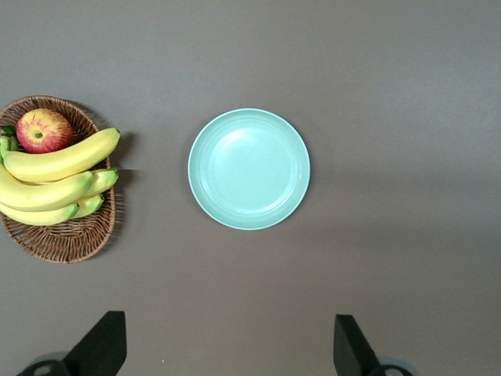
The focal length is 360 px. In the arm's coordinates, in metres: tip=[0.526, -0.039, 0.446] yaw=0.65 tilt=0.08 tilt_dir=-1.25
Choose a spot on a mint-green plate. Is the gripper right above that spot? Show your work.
Mint-green plate: pixel (248, 169)
Spot straight below the gripper: (253, 193)
Error right in the image ≈ -0.008 m
Error up in the image ≈ 0.042 m
Image right, in the arm's axes = (cos(yaw), sin(yaw)) = (cos(0.65), sin(0.65)) = (0.796, 0.605)
Image up, in the arm's axes = (-sin(yaw), cos(yaw)) = (-0.605, 0.796)
Move = error right × image right + error up × image up = -0.008 × (0.796, 0.605) + 0.042 × (-0.605, 0.796) = (-0.032, 0.029) m
Goal = tip + move = (0.526, -0.039) + (-0.032, 0.029) = (0.494, -0.010) m
Length of the move = √((-0.032)² + 0.029²) = 0.043 m
Lined up (within 0.02 m)? 0.043 ≥ 0.02, so no
